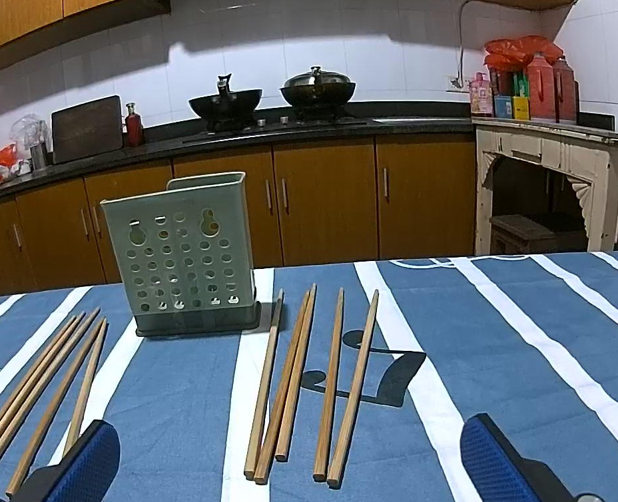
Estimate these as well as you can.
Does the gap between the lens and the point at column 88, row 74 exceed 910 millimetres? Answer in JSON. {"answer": true}
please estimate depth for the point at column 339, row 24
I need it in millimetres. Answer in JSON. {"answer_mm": 1842}
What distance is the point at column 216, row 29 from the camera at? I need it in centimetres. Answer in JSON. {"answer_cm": 181.9}
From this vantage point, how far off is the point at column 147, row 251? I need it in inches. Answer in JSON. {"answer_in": 14.2}
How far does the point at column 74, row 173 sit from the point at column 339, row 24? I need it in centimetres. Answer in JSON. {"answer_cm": 141.6}
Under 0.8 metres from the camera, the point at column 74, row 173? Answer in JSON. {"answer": false}
